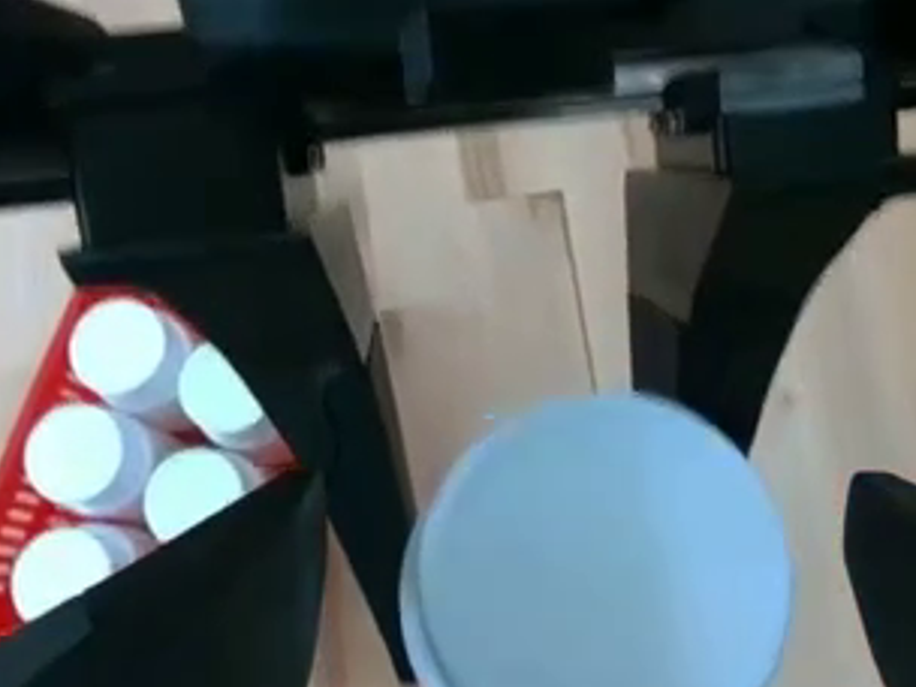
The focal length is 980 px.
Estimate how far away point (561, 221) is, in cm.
43.7
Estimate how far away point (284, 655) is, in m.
0.090
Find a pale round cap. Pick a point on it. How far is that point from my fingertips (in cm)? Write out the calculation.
Where the fingertips would meet: pixel (593, 515), depth ≈ 11.0 cm
Pale round cap: pixel (598, 583), depth ≈ 9.0 cm
Ahead = object depth - fingertip depth = 9.0 - 11.0 = -2.0 cm
Right of the fingertips ≈ -0.1 cm
Down from the fingertips ≈ 0.3 cm
Straight-line distance = √(ahead² + right² + down²) = √((-2.0)² + (-0.1)² + 0.3²) = 2.0 cm
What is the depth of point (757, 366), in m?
0.130
